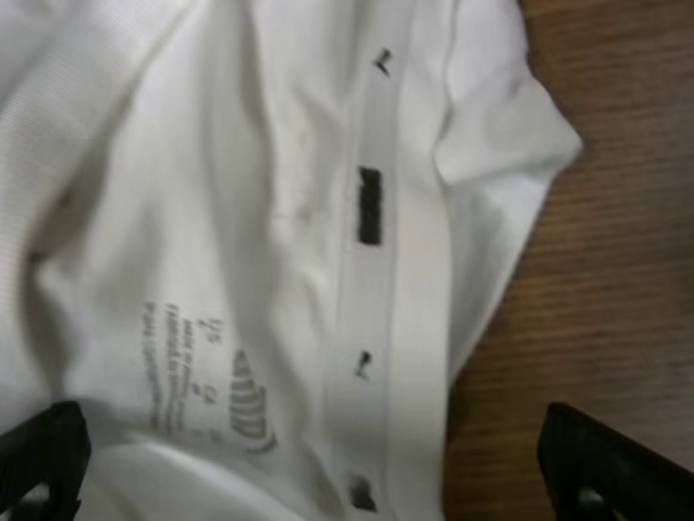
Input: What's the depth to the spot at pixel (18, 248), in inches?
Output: 4.0
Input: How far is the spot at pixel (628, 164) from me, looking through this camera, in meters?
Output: 0.110
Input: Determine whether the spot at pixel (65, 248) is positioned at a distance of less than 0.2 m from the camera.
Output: Yes.
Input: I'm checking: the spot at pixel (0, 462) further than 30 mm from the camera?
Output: Yes.
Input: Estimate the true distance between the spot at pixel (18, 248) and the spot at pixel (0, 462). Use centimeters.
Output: 5.2
